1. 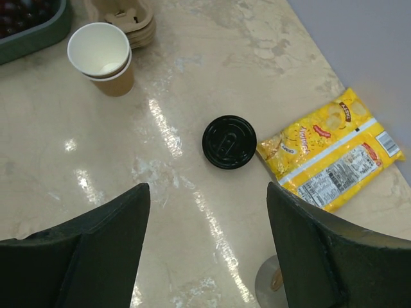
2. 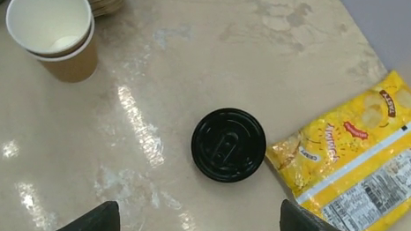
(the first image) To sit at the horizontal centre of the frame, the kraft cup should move right.
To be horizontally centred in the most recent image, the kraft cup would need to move right.
